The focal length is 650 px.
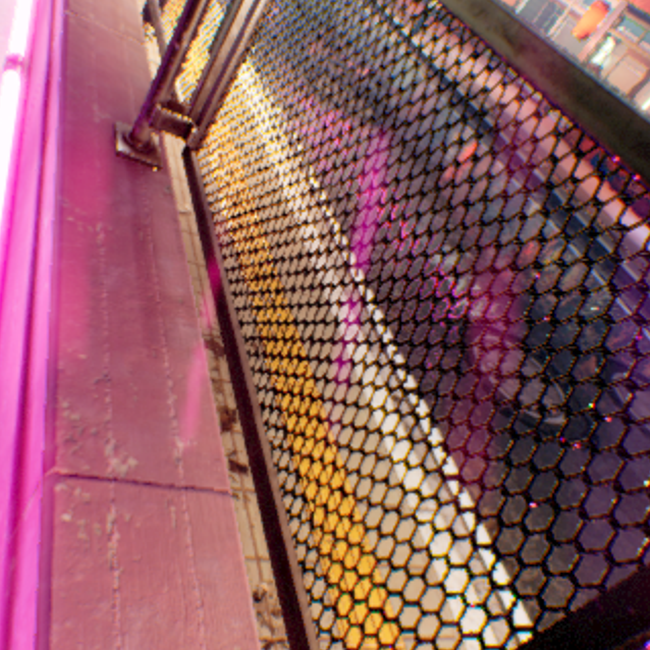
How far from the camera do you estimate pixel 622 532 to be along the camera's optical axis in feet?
16.8

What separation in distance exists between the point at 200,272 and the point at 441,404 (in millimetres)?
2110

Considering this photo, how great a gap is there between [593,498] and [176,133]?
430cm

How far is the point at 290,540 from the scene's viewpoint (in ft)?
4.94

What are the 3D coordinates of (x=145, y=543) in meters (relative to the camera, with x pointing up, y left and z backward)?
(-0.50, 0.42, -1.48)

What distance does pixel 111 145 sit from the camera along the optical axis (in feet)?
8.80

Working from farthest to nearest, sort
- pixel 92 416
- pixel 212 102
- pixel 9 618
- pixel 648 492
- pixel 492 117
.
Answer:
pixel 492 117, pixel 212 102, pixel 92 416, pixel 9 618, pixel 648 492

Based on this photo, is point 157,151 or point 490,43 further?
point 157,151

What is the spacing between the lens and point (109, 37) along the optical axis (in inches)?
139

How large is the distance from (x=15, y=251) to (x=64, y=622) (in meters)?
2.15

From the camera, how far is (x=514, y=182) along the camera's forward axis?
462 inches

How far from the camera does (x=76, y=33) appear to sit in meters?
3.33

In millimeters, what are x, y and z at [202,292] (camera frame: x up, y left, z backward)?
(209, 794, -4058)

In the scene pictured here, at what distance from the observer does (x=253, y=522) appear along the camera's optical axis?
9.84 ft

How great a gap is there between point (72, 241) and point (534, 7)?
22045mm

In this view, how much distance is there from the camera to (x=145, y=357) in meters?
1.90

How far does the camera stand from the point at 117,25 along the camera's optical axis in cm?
372

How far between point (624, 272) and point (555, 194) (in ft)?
6.90

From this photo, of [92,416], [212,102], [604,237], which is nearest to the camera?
[92,416]

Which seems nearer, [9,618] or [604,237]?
[9,618]

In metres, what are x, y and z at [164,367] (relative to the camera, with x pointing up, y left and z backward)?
(-0.13, 0.49, -1.91)

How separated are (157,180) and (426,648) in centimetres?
241

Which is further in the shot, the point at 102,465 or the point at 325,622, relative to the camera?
the point at 325,622
